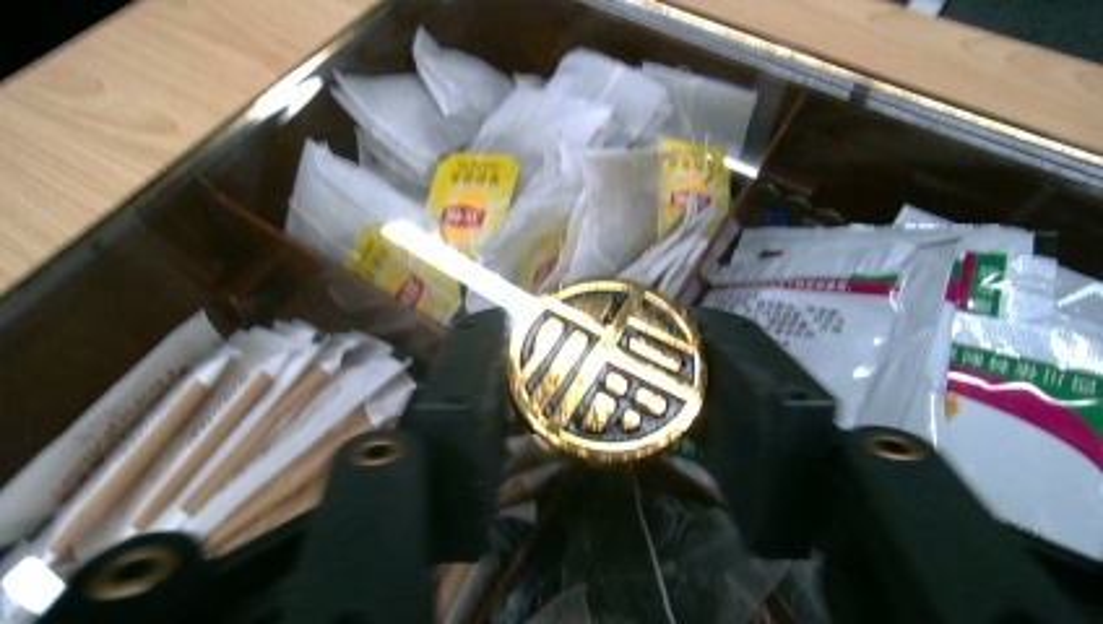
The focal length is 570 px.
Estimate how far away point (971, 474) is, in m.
0.12
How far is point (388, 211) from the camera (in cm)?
15.4
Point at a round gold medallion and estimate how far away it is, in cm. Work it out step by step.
Location: (607, 365)
Opposite edges: (606, 282), (606, 461)
Apparent size = 461 - 282 = 179 px
Real size ≈ 3.0 cm
Depth = focal length × real size / apparent size = 570 × 3.0 / 179 = 9.6 cm
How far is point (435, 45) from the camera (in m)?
0.19
